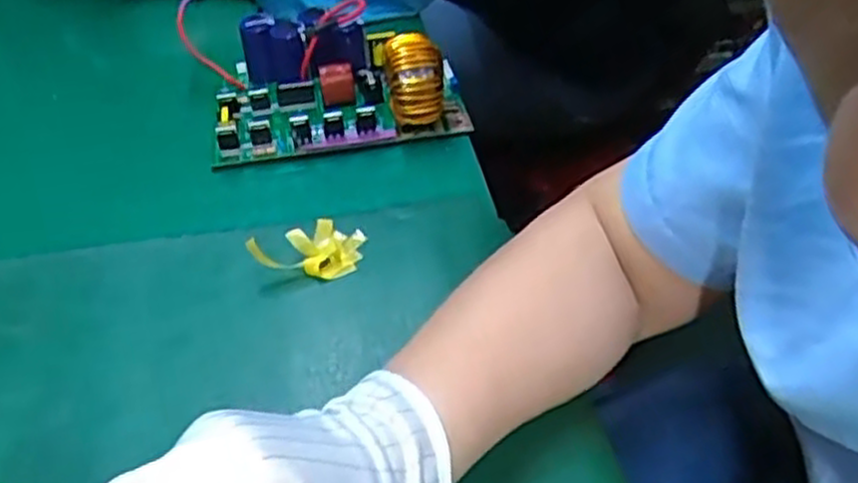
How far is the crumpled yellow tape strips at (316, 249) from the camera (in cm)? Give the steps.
Edges: (246, 241), (357, 266)
True size ≈ 7.3 cm
Size in the image = √((357 − 246)² + (266 − 241)²) = 114 px
Focal length ≈ 780 px
Distance from the camera = focal length × true size ÷ size in the image = 780 × 7.3 ÷ 114 = 49.9 cm
